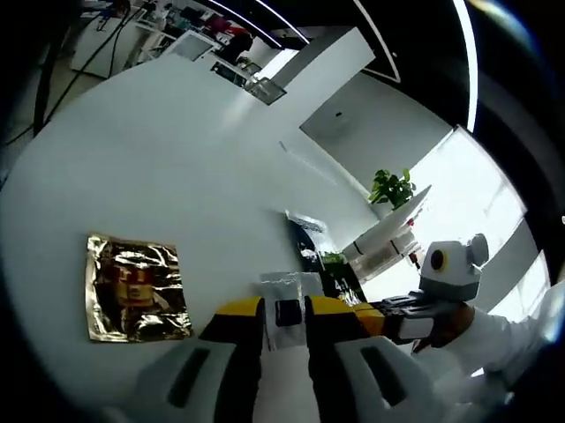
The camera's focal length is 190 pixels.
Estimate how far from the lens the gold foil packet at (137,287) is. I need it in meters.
0.073 meters
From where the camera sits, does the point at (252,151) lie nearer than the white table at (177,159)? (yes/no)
no
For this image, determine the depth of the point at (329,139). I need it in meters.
3.162 meters
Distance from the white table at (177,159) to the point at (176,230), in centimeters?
8.9 centimeters
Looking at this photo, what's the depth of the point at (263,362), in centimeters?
9.6 centimeters
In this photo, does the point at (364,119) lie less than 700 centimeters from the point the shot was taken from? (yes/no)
yes
